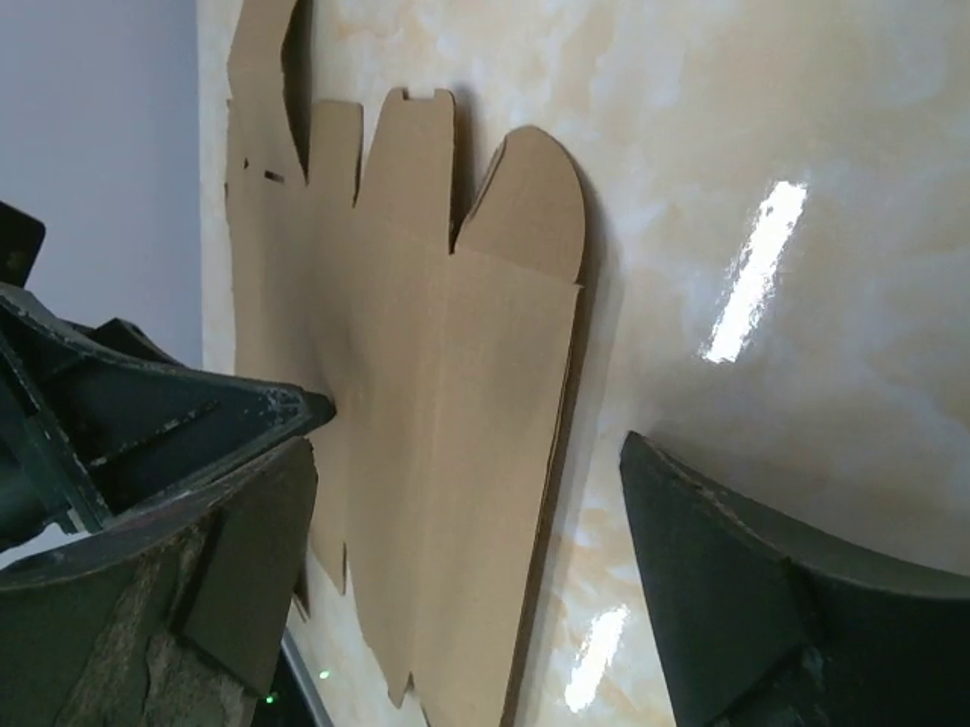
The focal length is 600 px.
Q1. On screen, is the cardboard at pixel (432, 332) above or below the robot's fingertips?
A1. above

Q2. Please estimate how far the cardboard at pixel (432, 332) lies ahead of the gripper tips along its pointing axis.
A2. 6.4 centimeters

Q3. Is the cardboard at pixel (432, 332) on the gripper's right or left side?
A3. left

